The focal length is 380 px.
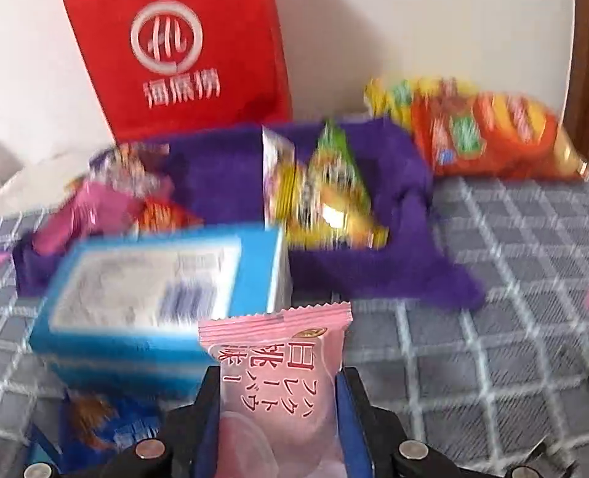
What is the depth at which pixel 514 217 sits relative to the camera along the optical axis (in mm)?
298

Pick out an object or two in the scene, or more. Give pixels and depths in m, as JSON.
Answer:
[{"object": "pink peach-flavour packet", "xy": [281, 405], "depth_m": 0.106}]

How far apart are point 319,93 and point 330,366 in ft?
1.564

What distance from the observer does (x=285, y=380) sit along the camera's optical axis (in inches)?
4.38

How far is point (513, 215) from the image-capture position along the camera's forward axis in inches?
11.84

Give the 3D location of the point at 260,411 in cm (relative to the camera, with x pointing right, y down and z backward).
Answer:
(-1.0, 5.1, -10.4)

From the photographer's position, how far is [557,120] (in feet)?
1.081

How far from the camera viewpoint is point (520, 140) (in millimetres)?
328

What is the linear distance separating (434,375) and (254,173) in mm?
268

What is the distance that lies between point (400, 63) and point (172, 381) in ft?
1.622

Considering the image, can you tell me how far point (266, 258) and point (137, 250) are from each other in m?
0.085

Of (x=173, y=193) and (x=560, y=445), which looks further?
(x=173, y=193)

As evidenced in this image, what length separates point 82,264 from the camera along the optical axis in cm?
22.1

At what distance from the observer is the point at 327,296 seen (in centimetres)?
25.3

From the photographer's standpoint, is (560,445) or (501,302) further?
(501,302)

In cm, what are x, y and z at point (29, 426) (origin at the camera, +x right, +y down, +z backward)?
(-18.2, 12.3, -18.8)

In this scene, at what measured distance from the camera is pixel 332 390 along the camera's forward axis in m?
0.109
